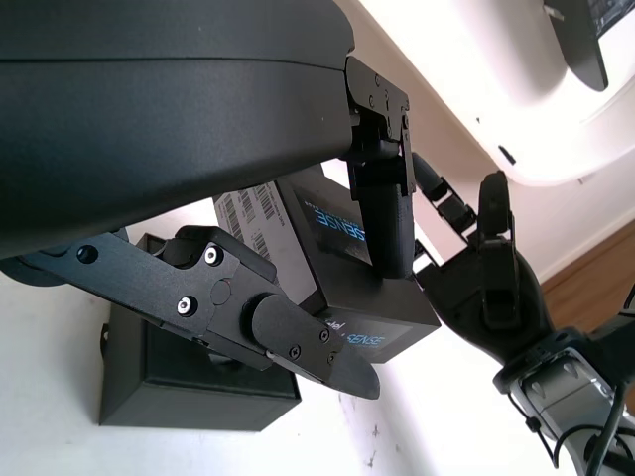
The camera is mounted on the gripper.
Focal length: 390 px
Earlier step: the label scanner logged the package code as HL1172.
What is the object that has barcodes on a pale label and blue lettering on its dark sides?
A product box
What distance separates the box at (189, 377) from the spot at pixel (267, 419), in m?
approx 0.060 metres
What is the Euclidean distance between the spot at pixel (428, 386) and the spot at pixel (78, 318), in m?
I'd say 0.293 metres.
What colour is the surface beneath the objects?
White
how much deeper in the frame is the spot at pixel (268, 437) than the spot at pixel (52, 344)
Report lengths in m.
0.046 metres more distance.
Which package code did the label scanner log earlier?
HL1172
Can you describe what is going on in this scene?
Black robotic fingers in the foreground are close around a dark printed package above a white surface. Another black robotic hand reaches in from the right, and a plain dark box-like object sits below the package.
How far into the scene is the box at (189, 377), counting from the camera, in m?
I'd say 0.148 metres.
